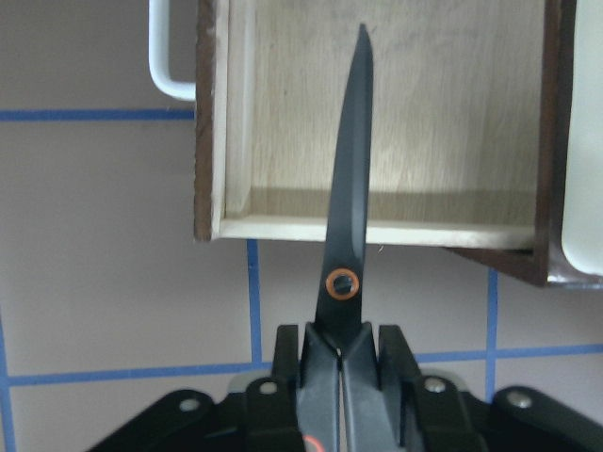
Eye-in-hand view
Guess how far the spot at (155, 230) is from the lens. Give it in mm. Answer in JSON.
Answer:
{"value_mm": 404}
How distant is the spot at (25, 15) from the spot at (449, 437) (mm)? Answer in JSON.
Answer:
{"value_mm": 464}
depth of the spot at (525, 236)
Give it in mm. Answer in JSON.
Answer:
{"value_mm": 263}
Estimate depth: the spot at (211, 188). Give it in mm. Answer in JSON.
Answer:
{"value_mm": 229}
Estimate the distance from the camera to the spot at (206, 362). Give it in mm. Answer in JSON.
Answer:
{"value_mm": 417}
